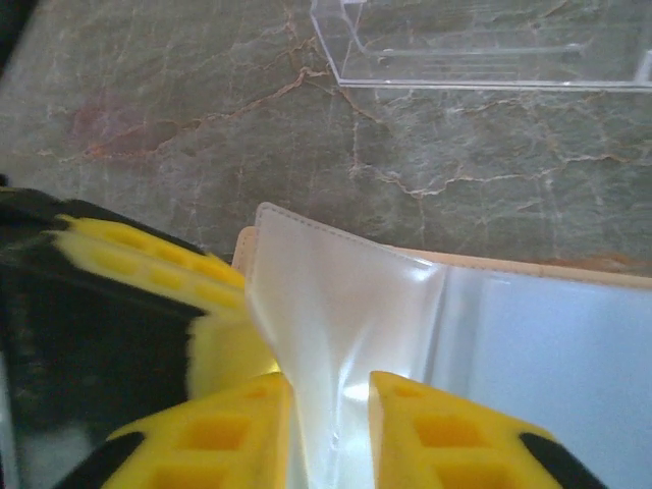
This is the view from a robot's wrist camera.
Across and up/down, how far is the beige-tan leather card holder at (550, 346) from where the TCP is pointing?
right: 5.8 cm / up: 0.1 cm
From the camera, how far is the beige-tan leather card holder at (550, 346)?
about 10.5 cm
